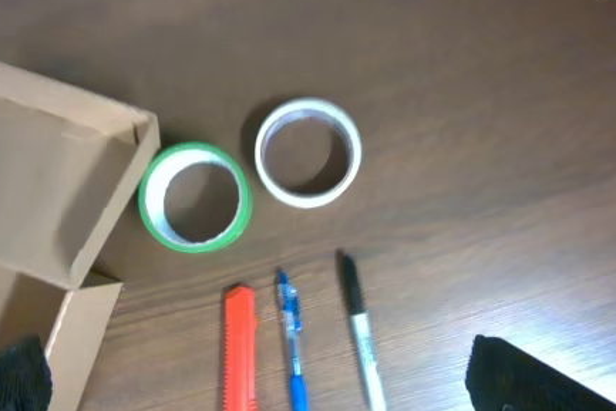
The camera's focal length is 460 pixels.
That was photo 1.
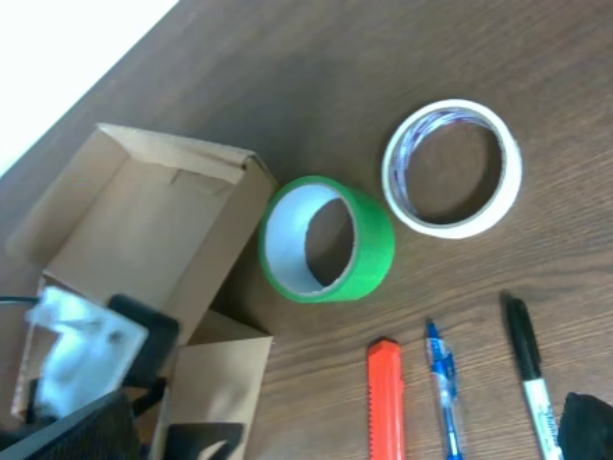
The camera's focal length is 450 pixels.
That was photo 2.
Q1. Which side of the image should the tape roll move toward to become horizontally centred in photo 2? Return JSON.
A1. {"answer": "left"}

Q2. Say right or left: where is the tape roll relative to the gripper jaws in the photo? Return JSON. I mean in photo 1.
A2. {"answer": "left"}

